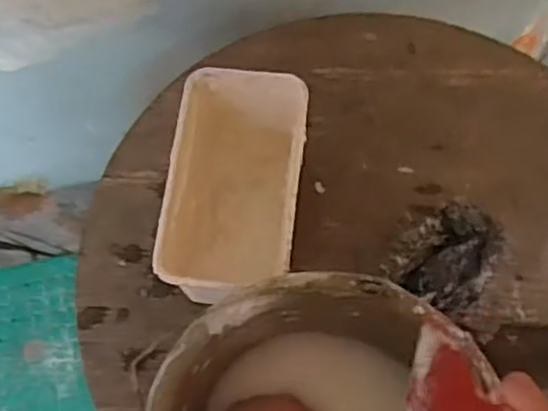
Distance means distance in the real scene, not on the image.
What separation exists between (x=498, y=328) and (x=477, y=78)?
0.266 m

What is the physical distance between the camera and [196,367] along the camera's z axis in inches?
22.01

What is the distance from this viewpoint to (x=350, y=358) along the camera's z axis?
0.653 metres

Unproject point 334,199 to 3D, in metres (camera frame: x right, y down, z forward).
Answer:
(0.061, -0.007, 0.754)

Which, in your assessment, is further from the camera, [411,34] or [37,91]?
[37,91]

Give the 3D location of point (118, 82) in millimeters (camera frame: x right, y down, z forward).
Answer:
(-203, -162, 947)

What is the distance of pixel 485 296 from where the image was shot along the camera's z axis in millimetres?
732

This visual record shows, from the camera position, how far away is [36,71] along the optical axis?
0.878 metres

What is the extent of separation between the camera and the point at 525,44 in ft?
3.798

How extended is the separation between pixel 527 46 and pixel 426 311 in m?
0.735

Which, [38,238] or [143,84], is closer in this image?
[143,84]

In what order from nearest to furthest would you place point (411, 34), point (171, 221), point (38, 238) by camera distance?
1. point (171, 221)
2. point (411, 34)
3. point (38, 238)

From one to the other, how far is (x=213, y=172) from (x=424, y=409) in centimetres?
30.4

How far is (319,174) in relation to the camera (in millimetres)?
764

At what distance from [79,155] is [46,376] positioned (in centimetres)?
32.7

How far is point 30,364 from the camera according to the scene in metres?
0.966

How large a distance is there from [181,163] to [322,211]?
179 millimetres

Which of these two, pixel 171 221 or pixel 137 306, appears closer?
pixel 171 221

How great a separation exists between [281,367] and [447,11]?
21.75 inches

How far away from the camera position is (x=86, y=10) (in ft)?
2.546

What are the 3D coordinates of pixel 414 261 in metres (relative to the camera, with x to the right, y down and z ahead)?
(0.131, 0.052, 0.700)

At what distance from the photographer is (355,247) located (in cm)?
74.3

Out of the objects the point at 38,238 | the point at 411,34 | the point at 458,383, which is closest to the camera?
the point at 458,383
